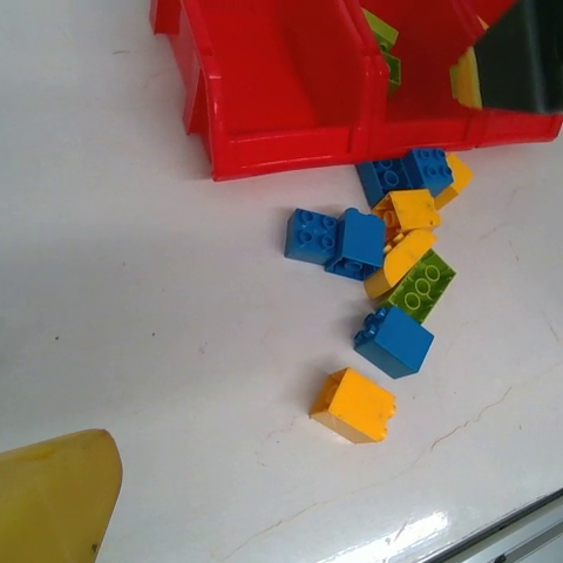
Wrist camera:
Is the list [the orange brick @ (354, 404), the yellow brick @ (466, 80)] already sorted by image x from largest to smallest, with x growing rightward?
no
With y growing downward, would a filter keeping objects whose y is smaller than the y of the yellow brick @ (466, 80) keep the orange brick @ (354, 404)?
no
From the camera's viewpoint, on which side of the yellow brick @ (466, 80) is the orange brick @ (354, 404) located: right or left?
left
